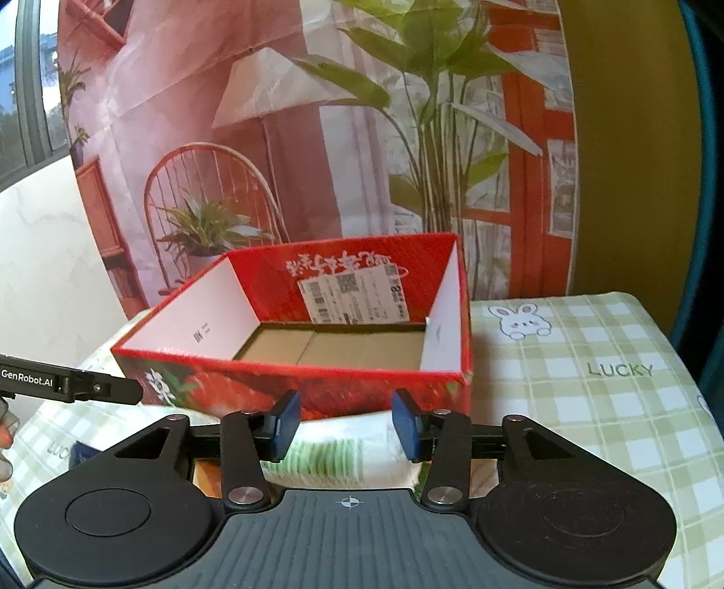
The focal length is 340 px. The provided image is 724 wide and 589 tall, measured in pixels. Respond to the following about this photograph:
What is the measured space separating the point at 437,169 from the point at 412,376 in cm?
40.0

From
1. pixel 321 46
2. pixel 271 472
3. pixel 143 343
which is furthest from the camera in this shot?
pixel 321 46

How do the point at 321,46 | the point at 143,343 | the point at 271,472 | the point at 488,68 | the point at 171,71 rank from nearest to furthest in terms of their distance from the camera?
the point at 271,472, the point at 143,343, the point at 488,68, the point at 321,46, the point at 171,71

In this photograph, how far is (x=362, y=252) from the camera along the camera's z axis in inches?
15.72

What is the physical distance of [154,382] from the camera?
266 mm

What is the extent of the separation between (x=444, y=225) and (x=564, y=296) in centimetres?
24.2

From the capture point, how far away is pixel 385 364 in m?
0.389

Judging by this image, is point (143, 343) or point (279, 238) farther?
point (279, 238)

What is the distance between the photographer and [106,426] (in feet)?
1.193

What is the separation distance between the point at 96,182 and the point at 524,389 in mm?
1125

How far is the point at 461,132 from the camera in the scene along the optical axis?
0.425 m

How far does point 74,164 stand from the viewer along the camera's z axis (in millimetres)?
731

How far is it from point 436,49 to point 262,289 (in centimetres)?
43.9

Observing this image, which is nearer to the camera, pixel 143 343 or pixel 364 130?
pixel 143 343

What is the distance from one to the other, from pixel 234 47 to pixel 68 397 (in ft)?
1.998

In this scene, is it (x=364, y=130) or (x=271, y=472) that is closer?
(x=271, y=472)

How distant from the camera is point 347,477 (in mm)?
169

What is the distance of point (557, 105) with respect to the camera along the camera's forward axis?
0.347m

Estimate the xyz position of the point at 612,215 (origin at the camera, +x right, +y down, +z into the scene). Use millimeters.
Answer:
(422, -160, 402)

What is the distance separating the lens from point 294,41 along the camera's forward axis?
41.6 centimetres

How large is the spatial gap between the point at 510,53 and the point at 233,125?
1.611 feet

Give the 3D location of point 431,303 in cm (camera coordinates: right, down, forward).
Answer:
(10.1, -1.6, 40.7)

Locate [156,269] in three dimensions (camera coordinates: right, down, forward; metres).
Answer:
(-0.536, -0.132, 0.837)
